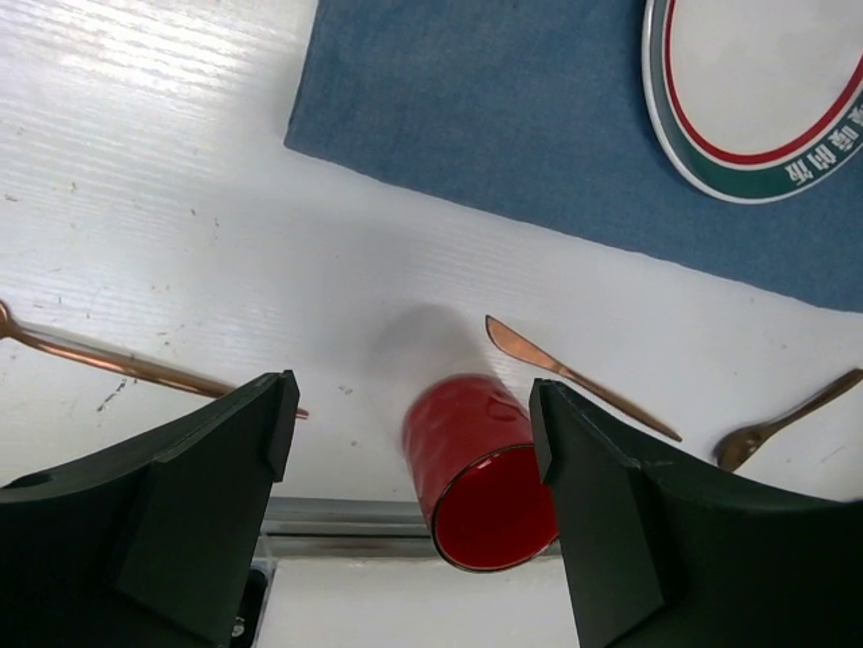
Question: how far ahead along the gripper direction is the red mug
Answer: Measured along the approach axis, the fingertips are short of the red mug by 4.9 cm.

